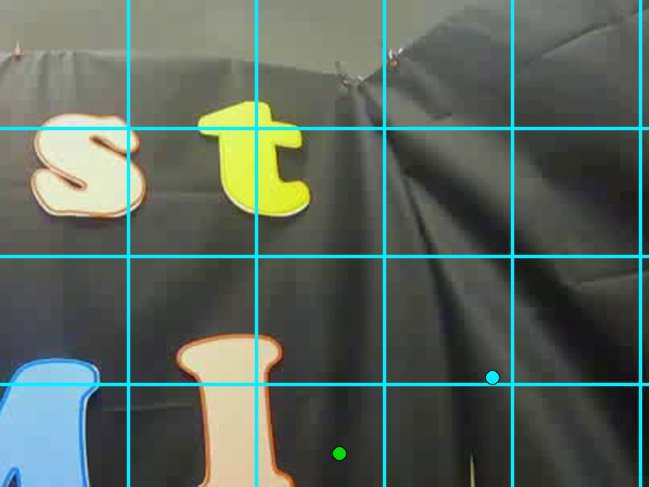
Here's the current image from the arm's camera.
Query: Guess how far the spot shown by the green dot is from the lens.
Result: The range from the camera to the spot shown by the green dot is 77.9 cm.
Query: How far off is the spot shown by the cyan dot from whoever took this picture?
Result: Along the camera's viewing axis, the spot shown by the cyan dot is 79.8 cm out.
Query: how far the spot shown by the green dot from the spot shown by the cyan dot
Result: The estimated distance from the spot shown by the cyan dot to the spot shown by the green dot is 29.1 cm.
